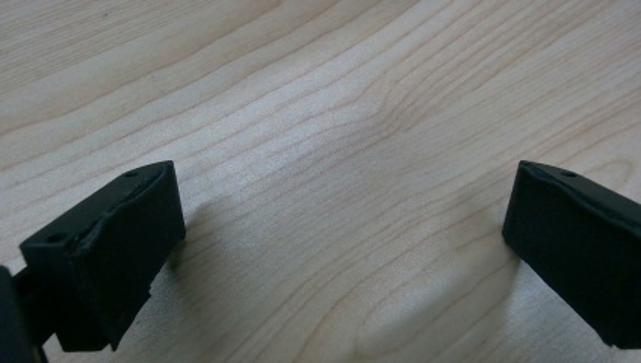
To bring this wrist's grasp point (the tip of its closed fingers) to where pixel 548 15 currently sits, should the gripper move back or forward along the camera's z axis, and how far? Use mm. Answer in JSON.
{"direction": "forward", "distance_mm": 19}

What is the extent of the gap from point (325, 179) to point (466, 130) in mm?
51

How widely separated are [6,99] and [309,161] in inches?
4.20

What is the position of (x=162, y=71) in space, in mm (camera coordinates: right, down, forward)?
(-57, -40, 117)

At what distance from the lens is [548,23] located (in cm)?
12.9

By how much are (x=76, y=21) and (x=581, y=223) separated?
173 mm

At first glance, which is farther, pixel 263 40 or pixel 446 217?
pixel 263 40

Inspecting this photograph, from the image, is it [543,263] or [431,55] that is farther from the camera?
[431,55]

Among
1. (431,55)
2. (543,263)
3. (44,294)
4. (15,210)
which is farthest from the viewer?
(431,55)

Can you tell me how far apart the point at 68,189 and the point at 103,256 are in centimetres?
5.9

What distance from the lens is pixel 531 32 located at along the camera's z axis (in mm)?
127

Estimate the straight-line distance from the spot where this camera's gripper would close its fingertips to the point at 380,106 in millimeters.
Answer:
30

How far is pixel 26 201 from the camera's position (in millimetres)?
99

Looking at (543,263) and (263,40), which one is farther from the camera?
(263,40)

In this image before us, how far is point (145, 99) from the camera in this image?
0.113 metres

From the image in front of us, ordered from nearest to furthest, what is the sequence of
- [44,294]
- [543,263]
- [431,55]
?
1. [44,294]
2. [543,263]
3. [431,55]

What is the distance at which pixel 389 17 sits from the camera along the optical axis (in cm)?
12.9

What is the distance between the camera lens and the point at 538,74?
0.392 ft

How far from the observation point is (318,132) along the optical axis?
0.109 m

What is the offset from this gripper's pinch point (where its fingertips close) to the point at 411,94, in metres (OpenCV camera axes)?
(0.022, -0.033, 0.004)

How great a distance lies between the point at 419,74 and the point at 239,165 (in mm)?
72

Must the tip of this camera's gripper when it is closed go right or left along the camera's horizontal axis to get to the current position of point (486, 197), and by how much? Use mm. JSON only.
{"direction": "right", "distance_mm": 41}

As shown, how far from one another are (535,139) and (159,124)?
126 mm

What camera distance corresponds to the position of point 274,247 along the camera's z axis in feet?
0.311

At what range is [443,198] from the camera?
0.331 ft

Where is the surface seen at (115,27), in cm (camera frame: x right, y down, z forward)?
(-7.9, -5.9, 12.5)

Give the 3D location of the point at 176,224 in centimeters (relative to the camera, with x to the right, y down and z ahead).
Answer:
(-3.6, 1.1, 8.1)
